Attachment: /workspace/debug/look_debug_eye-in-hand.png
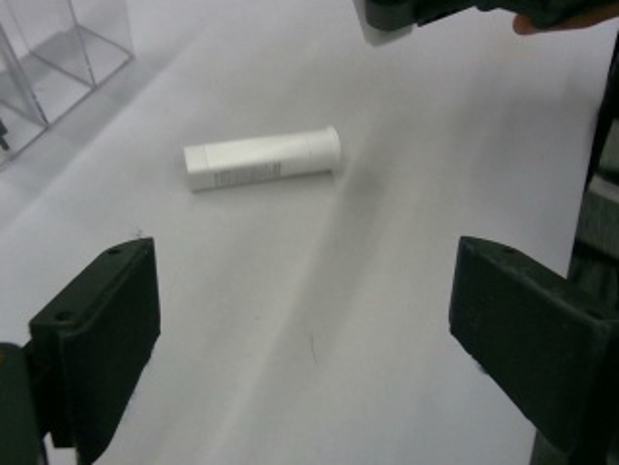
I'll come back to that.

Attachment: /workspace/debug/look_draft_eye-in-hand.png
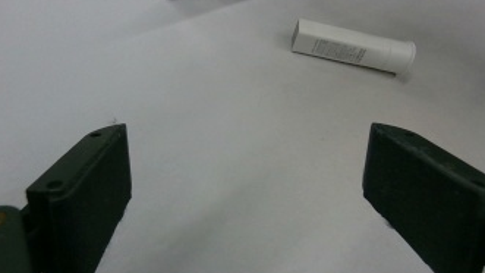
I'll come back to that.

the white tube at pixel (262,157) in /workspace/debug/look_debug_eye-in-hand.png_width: 2.4 cm.
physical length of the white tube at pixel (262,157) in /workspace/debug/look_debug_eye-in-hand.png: 8.7 cm.
